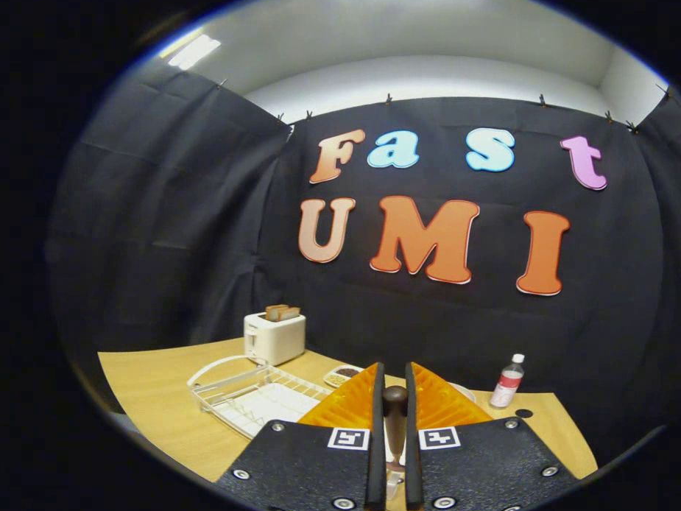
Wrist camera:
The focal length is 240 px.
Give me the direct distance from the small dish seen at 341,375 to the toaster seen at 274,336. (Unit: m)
0.232 meters
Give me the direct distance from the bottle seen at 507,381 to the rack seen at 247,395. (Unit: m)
0.614 meters
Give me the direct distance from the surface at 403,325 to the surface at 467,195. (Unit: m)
0.529 meters
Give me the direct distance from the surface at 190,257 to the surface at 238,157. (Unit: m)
0.584 meters
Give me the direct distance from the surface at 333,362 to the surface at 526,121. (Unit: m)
1.273 meters
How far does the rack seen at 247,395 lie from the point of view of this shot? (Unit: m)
0.435 meters
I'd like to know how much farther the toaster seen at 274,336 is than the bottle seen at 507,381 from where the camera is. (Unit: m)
0.231 meters
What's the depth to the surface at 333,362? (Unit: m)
0.730 meters
